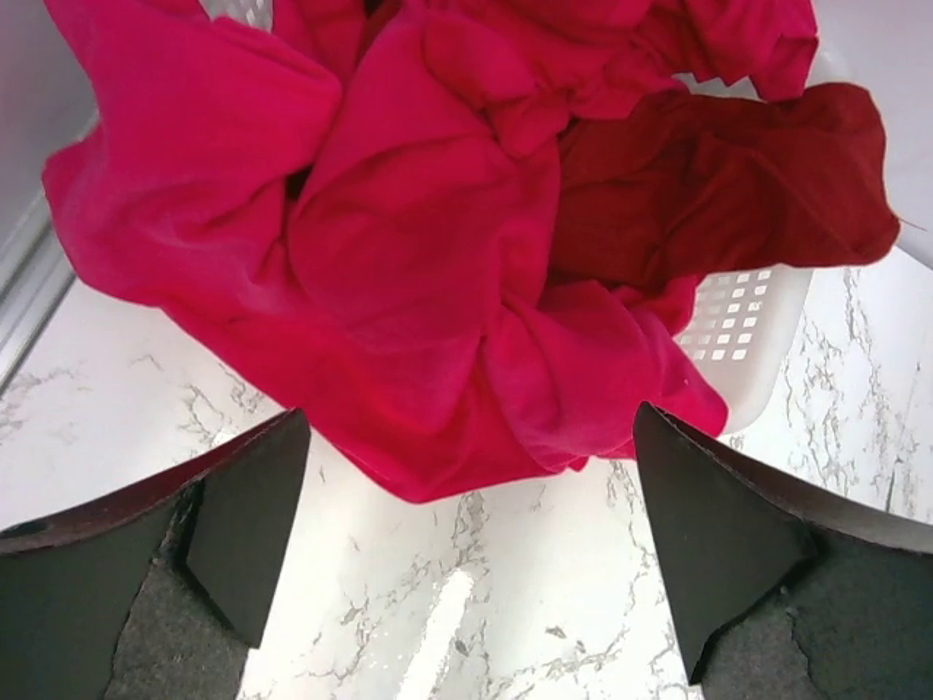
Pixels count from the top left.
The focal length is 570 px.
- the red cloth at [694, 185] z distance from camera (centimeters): 36.0
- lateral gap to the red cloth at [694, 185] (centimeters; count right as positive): +14.1
